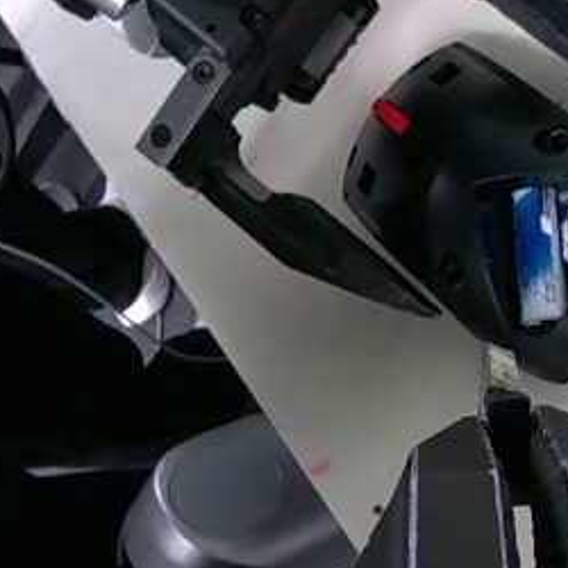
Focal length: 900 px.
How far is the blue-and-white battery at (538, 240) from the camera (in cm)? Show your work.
True size ≈ 3.3 cm
Edge pixels: (535, 186), (544, 320)
Size in pixels = √((544 − 535)² + (320 − 186)²) = 134 px
Distance from the camera = focal length × true size ÷ size in pixels = 900 × 3.3 ÷ 134 = 22.2 cm
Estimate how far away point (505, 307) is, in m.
0.227
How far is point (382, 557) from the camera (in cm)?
7.2
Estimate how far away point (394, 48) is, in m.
0.282
